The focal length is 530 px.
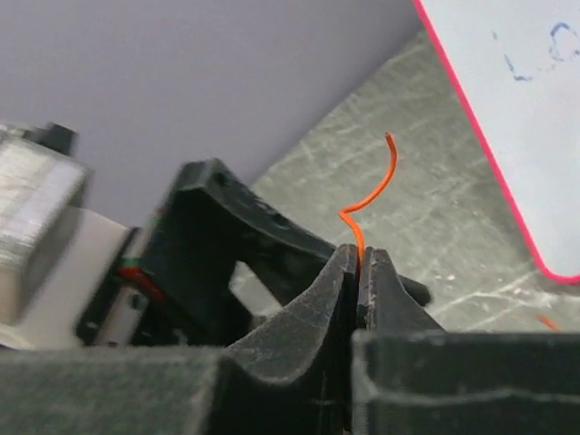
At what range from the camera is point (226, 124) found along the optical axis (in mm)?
690

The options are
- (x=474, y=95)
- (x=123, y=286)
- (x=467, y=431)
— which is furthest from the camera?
(x=474, y=95)

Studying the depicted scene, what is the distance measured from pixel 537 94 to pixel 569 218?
0.348ft

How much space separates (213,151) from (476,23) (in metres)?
0.391

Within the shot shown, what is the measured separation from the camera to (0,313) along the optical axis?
178mm

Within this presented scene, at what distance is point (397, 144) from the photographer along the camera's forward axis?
62.4 centimetres

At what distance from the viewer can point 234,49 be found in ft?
2.086

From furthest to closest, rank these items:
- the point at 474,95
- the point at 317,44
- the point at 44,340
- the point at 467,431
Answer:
the point at 317,44
the point at 474,95
the point at 44,340
the point at 467,431

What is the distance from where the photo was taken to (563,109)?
1.293ft

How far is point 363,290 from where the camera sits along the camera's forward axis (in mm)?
109

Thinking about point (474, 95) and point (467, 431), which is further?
point (474, 95)

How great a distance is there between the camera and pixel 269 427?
4.8 centimetres

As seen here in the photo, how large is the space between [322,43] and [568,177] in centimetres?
37.8

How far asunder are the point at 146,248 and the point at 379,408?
0.193 metres

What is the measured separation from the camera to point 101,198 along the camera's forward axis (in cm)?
68.9

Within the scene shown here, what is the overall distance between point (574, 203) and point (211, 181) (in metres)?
0.315

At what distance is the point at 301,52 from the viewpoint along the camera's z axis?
670 mm

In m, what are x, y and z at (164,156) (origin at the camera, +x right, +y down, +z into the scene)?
(-0.150, -0.075, 0.685)

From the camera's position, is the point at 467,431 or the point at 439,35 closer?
the point at 467,431

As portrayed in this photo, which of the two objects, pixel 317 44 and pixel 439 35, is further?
pixel 317 44

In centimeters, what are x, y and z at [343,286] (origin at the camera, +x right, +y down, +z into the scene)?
(1.1, 1.4, 11.1)

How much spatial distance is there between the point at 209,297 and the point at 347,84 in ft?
1.777

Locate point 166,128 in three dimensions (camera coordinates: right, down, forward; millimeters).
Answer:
(-143, -107, 665)
